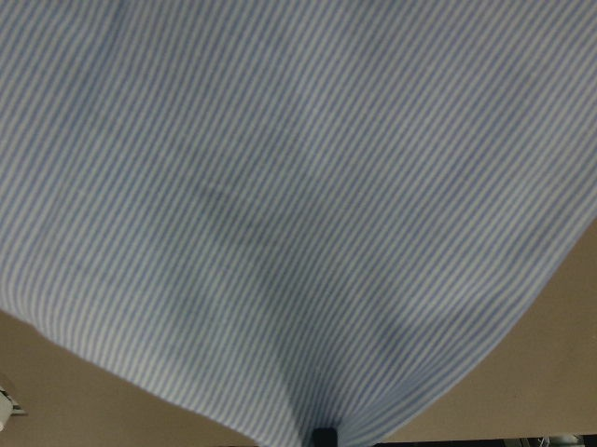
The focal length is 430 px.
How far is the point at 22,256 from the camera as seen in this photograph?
13.3cm

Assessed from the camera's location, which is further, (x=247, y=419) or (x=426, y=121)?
(x=247, y=419)

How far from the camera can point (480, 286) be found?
0.447ft

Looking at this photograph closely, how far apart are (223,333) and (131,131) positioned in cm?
7.3

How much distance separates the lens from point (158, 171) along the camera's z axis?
132 millimetres

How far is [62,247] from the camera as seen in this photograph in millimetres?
135

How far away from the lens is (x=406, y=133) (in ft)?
0.42

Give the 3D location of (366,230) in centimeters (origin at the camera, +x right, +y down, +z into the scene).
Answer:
(2.1, 0.3, 13.9)

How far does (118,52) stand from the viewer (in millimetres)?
123

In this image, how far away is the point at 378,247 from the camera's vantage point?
14.0cm

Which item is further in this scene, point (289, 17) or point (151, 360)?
point (151, 360)

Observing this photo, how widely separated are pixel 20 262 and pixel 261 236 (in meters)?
0.07

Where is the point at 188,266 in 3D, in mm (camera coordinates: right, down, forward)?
(-37, 15, 143)

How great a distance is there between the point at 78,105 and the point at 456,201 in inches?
4.54

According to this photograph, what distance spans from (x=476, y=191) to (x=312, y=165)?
0.05 meters

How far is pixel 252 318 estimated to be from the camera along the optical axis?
0.489 ft

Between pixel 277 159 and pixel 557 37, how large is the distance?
8.7 centimetres

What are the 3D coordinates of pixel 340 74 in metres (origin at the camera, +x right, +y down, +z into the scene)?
(0.012, -0.043, 0.124)

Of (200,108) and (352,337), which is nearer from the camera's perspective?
(200,108)

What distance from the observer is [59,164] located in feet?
0.42

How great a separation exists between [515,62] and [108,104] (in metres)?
0.12
